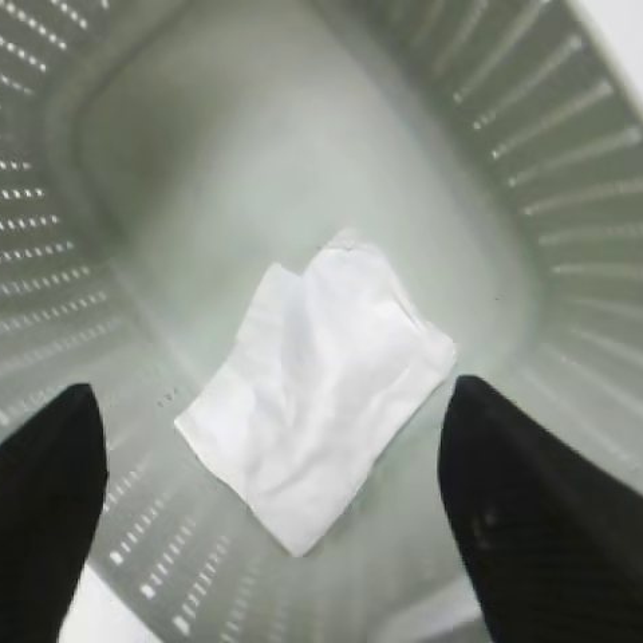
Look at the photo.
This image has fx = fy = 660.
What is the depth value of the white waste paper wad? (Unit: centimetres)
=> 28.3 centimetres
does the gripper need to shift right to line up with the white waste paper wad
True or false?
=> True
